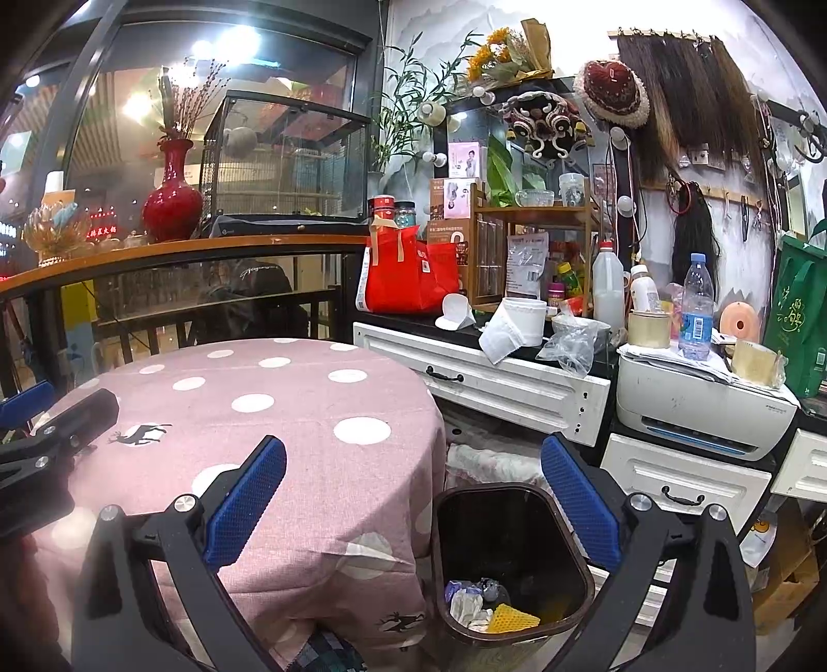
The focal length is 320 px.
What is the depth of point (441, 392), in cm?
82.5
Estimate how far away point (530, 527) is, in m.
0.490
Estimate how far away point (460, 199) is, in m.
0.988
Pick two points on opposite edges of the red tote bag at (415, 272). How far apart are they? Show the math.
True span ≈ 31.5 cm
Edge pixels: (363, 263), (458, 280)
Apparent span = √((458 − 363)² + (280 − 263)²) = 97 px
